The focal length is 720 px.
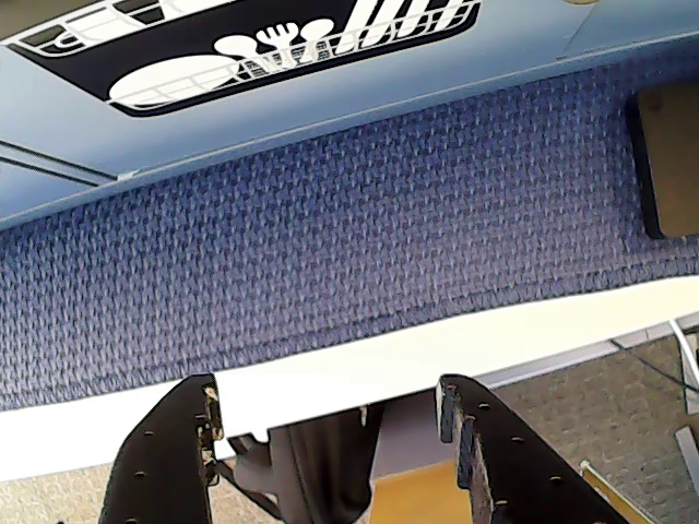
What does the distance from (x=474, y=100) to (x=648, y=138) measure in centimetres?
7.6

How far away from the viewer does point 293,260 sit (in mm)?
321

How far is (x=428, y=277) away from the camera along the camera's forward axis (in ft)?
1.051

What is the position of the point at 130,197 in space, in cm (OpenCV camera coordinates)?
(-11.1, -2.8, 32.1)

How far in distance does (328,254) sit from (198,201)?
63mm

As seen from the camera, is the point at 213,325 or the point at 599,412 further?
the point at 599,412

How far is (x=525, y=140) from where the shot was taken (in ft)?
1.027

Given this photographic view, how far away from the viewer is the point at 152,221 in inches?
12.64

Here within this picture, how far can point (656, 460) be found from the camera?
120.8cm

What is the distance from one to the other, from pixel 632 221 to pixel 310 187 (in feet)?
0.473

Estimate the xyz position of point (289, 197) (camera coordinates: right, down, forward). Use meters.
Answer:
(-0.038, -0.028, 0.319)

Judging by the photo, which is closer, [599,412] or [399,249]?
[399,249]

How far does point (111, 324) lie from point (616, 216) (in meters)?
0.235

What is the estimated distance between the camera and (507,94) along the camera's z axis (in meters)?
0.313

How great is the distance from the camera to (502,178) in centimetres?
31.5

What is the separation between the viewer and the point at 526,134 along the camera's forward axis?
31.3 cm

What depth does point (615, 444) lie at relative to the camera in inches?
47.37

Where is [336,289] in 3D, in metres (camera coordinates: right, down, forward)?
(-0.017, 0.014, 0.322)

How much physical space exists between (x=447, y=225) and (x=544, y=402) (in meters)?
0.932

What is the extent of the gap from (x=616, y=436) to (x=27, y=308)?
1.083 meters
